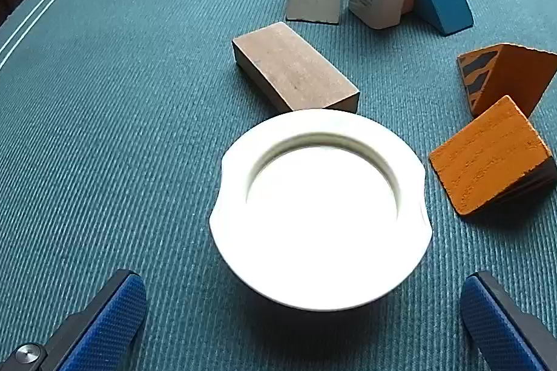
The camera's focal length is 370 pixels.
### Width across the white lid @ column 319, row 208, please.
Probably around 6.4 centimetres.

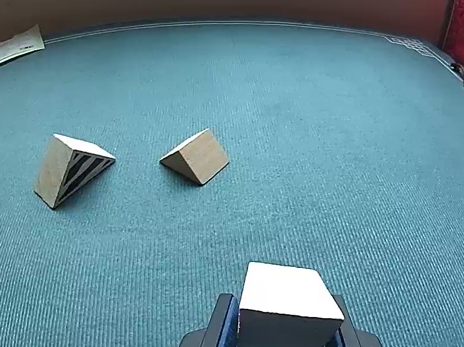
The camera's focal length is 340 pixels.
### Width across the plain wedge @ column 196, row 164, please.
Probably around 3.4 centimetres.

